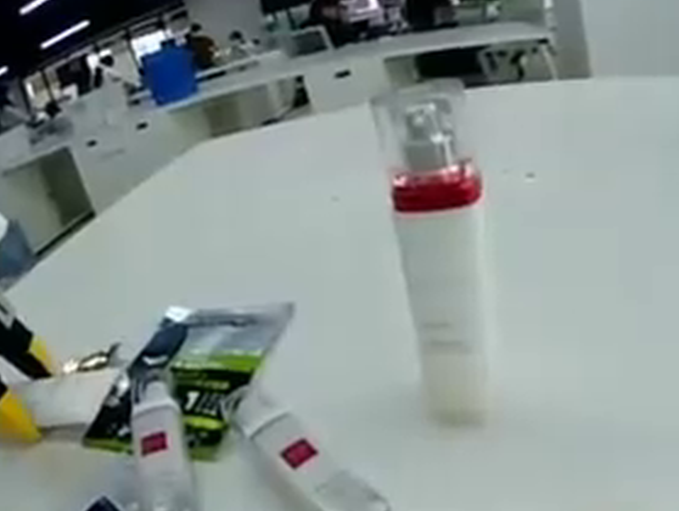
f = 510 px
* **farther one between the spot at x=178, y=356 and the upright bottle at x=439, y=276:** spot at x=178, y=356
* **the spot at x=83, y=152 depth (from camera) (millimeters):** 2791
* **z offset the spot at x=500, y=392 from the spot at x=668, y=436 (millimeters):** 60
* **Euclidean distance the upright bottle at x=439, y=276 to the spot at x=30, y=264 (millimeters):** 3753
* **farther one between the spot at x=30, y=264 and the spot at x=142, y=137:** spot at x=30, y=264
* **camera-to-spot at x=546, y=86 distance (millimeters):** 920
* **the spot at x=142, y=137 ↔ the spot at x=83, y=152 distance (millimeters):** 455
